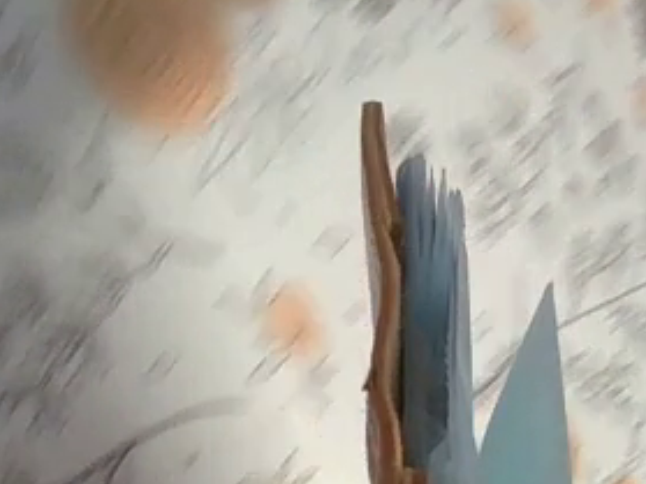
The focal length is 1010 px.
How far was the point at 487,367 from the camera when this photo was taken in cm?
27.2

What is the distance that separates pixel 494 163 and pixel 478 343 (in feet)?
0.184

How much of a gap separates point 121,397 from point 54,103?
58mm

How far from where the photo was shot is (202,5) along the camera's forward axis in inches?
9.08

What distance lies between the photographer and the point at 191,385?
0.679 ft

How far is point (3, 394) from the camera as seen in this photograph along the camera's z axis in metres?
0.181

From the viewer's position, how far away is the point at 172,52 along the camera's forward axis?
0.222 metres

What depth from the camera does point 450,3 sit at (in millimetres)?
293

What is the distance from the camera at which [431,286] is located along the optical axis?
0.349 feet

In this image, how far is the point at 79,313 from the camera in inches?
7.65

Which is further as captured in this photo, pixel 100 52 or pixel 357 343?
pixel 357 343

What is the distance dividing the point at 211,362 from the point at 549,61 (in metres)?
0.169

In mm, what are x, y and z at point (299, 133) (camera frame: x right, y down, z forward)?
(-5, -25, 242)

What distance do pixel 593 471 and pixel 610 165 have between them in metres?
0.105

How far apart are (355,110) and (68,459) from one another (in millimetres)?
116

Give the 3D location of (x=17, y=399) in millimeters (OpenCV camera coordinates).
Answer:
(-54, 28, 182)

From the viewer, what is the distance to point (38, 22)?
0.662 ft

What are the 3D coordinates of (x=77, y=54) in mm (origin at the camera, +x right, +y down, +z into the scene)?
(-48, -36, 206)

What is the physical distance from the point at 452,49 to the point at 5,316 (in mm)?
156
